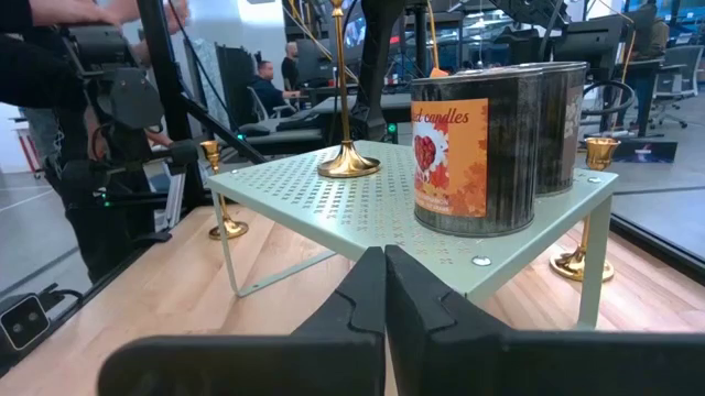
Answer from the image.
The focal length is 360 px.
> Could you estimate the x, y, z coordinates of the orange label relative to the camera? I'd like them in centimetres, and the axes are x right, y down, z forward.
(5.2, -4.3, 19.2)
